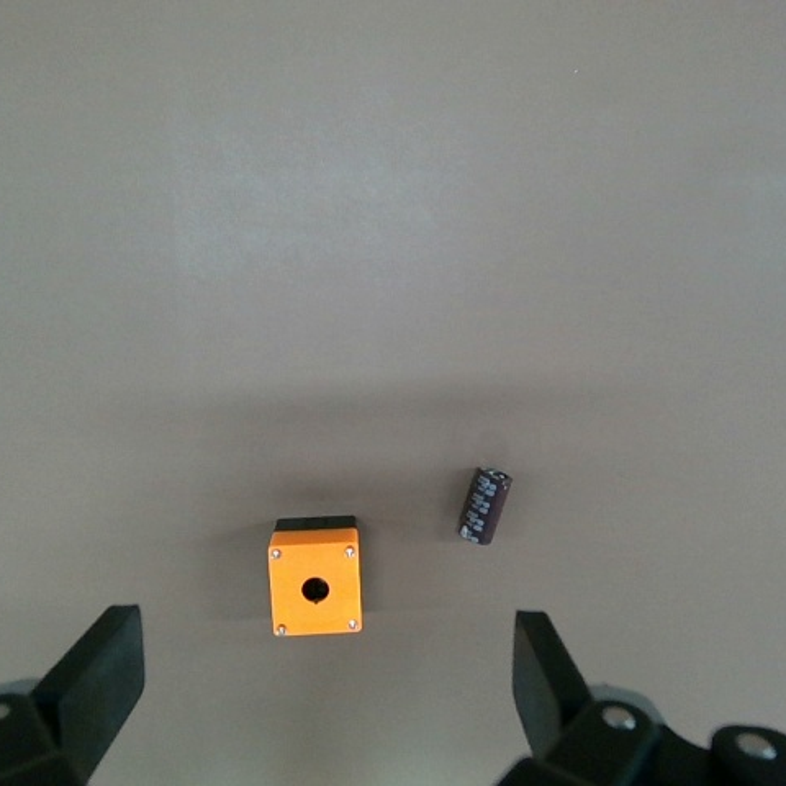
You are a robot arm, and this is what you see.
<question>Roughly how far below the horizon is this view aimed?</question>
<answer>80 deg</answer>
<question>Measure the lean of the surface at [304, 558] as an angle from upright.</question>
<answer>84 deg</answer>
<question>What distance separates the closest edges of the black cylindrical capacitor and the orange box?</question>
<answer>9 centimetres</answer>
